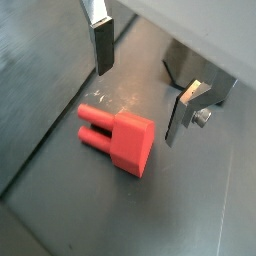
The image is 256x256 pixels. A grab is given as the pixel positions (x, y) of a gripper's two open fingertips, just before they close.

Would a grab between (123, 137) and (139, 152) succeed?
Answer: No

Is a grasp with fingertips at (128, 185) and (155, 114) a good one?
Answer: Yes

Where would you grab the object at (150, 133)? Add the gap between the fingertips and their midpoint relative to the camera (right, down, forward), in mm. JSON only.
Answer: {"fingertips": [[102, 143], [162, 139]], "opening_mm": 79, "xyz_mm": [10, 12, 205]}

